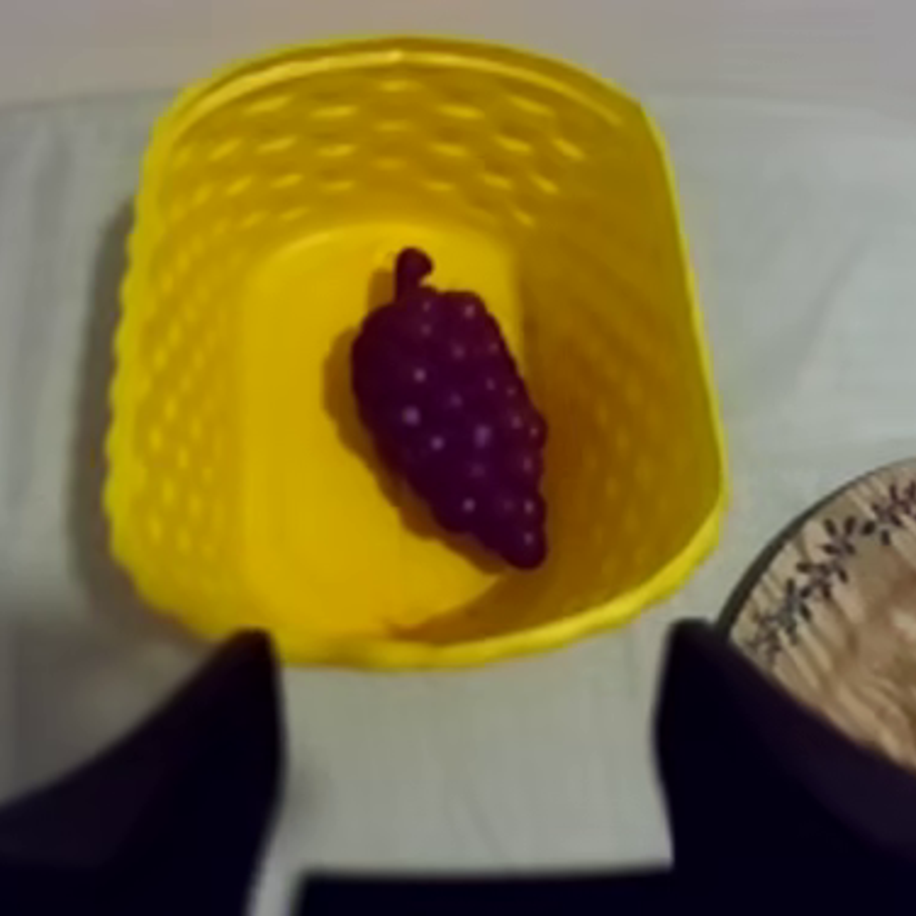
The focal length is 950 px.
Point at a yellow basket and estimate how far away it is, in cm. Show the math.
Location: (176, 439)
Endpoints: (113, 353), (707, 353)
Apparent size = 707 - 113 = 594 px
Physical size: about 19.3 cm
Distance from the camera = focal length * physical size / apparent size = 950 * 19.3 / 594 = 30.9 cm
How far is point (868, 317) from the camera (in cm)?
45.0
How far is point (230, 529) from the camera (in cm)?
37.1
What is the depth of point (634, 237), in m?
0.346
